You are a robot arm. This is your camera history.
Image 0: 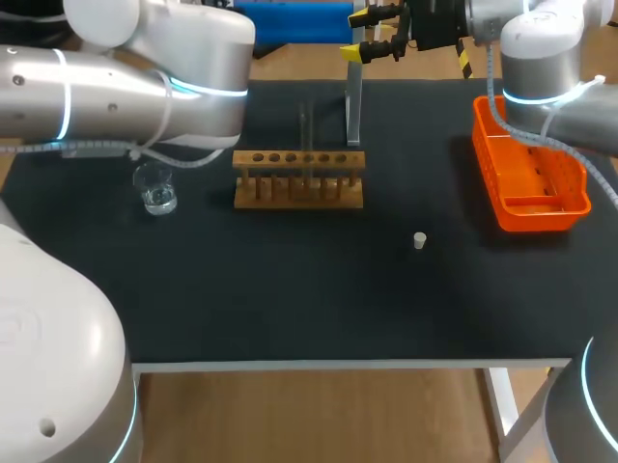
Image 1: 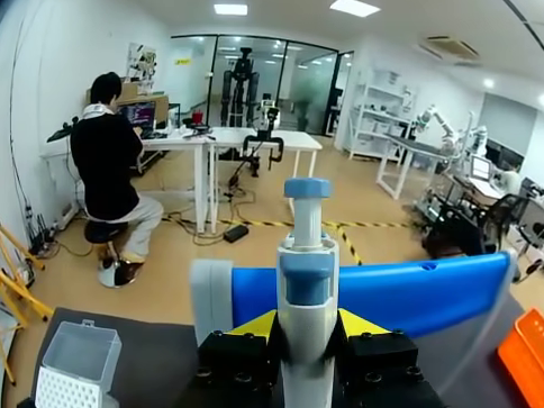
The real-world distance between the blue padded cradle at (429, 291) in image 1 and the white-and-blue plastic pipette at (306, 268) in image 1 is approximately 0.12 m.
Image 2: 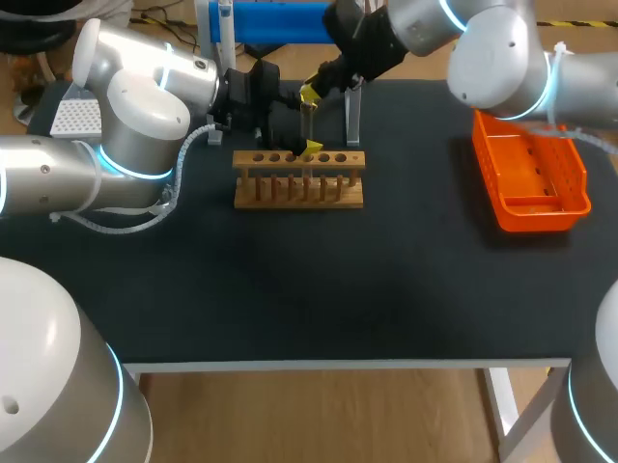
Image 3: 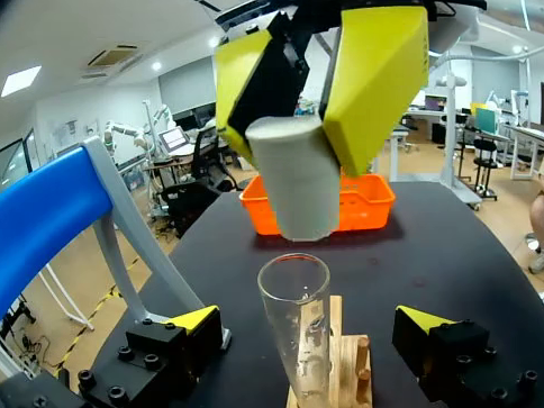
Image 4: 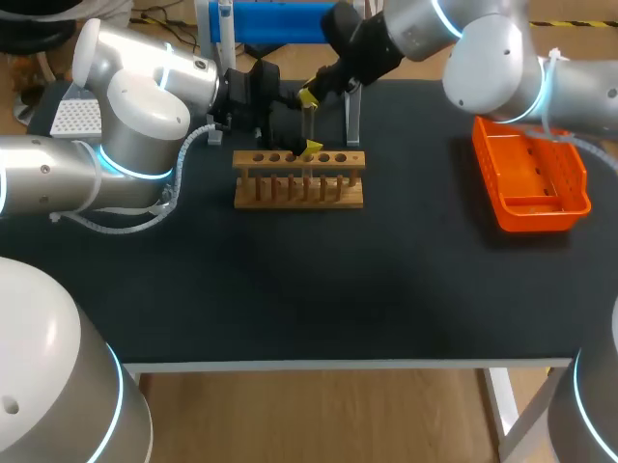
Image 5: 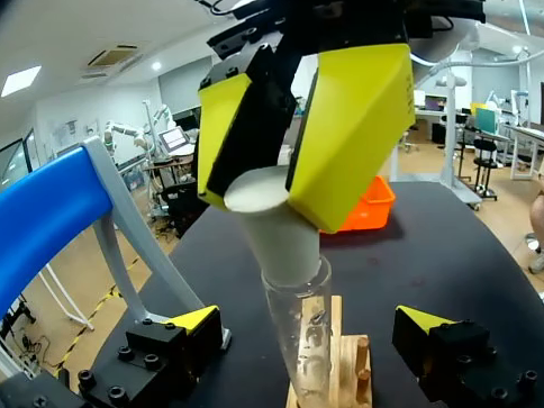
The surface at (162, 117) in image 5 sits 3.22 m from the camera.
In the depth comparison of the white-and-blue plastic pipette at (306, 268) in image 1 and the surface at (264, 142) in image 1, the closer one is the white-and-blue plastic pipette at (306, 268) in image 1.
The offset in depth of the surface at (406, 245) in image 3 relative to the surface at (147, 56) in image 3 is -2.88 m.
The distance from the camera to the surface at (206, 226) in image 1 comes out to 1.94 m.
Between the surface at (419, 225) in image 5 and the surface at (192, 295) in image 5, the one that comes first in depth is the surface at (192, 295) in image 5.
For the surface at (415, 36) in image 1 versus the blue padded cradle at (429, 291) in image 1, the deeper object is the surface at (415, 36) in image 1.
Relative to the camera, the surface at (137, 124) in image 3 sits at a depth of 4.80 m.
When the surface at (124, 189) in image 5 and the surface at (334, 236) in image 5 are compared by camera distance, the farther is the surface at (334, 236) in image 5.
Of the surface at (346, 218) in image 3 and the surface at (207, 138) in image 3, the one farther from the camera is the surface at (207, 138) in image 3.
